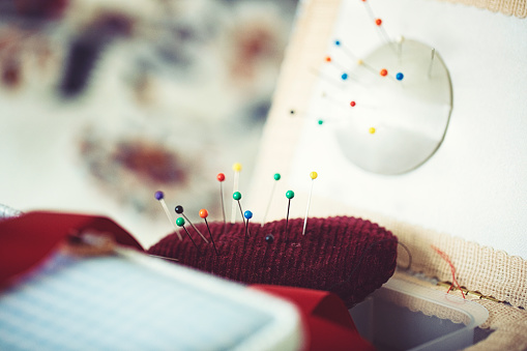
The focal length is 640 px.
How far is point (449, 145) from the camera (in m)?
0.321
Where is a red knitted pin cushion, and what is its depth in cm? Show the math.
Pixel: (293, 256)
Endpoints: (150, 247), (394, 260)
Span in the image = √((394 − 150)² + (260 − 247)²) = 244 px
Physical span ≈ 11.0 cm
Depth = focal length × physical span / span in the image = 640 × 11.0 / 244 = 28.9 cm
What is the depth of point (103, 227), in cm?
25.6
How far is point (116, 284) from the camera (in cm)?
22.1
